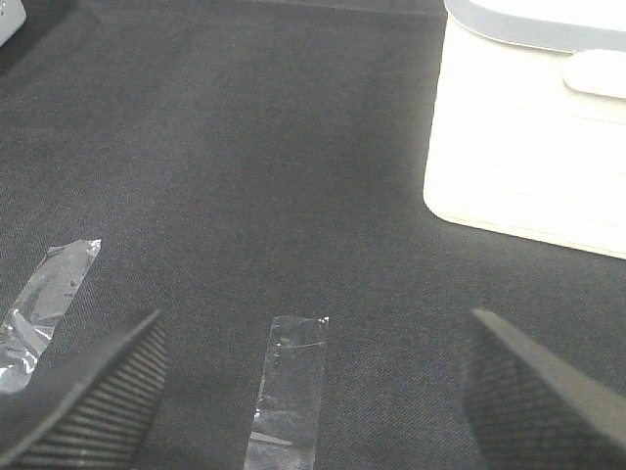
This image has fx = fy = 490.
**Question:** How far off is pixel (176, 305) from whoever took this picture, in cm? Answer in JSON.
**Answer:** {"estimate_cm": 39.4}

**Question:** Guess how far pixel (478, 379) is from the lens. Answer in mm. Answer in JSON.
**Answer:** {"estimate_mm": 110}

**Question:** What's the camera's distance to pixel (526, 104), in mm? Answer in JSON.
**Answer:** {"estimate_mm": 336}

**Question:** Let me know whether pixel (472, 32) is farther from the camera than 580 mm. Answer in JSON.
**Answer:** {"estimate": false}

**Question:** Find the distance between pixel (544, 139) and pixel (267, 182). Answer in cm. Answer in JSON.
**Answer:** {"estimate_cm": 24.9}

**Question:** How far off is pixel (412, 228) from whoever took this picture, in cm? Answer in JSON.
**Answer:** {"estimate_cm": 44.8}

